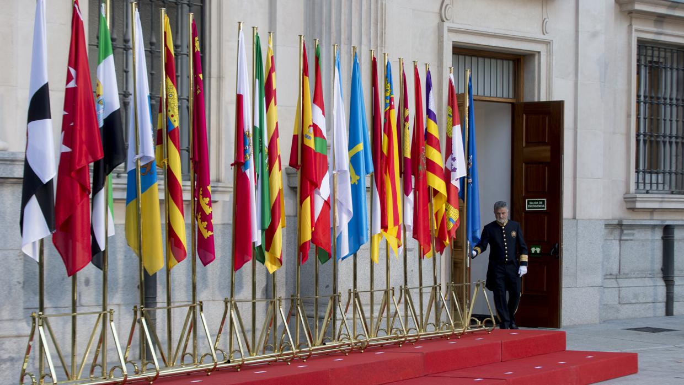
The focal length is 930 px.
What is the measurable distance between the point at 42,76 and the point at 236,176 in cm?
182

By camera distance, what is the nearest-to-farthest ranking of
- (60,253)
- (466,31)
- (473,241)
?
(60,253) → (473,241) → (466,31)

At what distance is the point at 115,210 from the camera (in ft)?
29.9

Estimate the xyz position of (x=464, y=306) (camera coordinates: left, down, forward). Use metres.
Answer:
(-1.25, 1.16, 9.45)

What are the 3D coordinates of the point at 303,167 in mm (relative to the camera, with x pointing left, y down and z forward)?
(326, -208, 7855)

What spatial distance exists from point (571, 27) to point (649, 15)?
1.63 metres

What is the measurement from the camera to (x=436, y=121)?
9125 mm

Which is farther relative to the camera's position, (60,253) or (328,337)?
(328,337)

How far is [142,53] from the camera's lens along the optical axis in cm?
679

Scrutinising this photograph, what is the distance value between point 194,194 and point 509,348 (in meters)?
3.62

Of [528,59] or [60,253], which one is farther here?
[528,59]

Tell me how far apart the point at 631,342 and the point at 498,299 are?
178 centimetres

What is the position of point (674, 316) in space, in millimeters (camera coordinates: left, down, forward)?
(-5096, 1907, 14188)

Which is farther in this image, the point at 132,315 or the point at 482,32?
the point at 482,32

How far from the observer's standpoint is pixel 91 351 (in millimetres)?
8758

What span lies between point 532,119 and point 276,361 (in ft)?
21.1

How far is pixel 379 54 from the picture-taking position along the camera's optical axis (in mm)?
10633

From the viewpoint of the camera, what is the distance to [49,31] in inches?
348

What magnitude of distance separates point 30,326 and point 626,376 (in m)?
5.57

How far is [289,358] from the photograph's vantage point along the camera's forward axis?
7.64 metres

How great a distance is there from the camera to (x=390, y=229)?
8586 millimetres

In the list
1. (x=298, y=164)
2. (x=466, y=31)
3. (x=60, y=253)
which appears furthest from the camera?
(x=466, y=31)

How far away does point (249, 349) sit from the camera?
7.50 meters
